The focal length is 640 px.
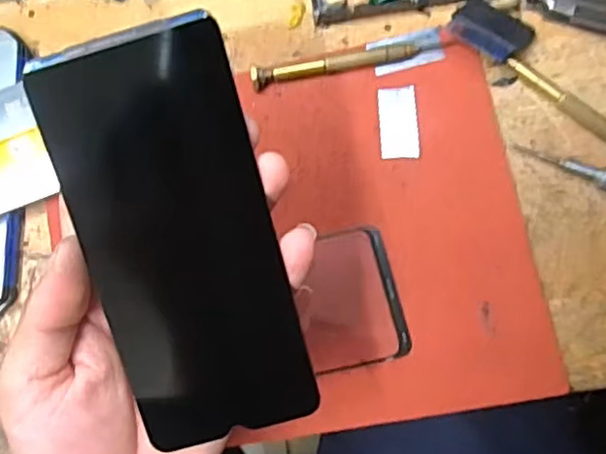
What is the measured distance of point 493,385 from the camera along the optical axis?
0.338m

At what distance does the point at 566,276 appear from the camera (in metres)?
0.355

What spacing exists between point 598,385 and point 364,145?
169 millimetres

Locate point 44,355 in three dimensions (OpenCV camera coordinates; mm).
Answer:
(-98, 49, 226)

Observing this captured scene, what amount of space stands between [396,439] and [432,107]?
0.241 meters

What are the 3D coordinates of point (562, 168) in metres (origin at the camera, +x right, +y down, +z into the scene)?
(0.133, -0.030, 0.363)

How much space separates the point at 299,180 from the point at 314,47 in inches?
3.19

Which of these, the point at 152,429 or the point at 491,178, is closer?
the point at 152,429

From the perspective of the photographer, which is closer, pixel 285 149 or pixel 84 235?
pixel 84 235

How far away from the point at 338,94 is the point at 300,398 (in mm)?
183

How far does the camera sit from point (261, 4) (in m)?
0.382

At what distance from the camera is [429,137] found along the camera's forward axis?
1.187 feet

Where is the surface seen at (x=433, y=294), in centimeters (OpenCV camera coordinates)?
(6.6, 3.6, 34.9)

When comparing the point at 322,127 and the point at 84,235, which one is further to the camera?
the point at 322,127

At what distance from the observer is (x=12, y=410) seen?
22.4cm

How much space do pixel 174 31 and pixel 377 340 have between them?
0.198m

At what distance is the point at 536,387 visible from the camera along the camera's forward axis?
33.9 cm

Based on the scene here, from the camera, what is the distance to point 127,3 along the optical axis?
380 millimetres

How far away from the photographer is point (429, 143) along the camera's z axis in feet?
1.186

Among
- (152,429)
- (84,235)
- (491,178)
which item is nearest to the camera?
(84,235)

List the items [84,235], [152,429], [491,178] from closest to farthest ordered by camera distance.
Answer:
1. [84,235]
2. [152,429]
3. [491,178]

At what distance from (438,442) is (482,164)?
0.206 m

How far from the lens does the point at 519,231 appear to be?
0.357m
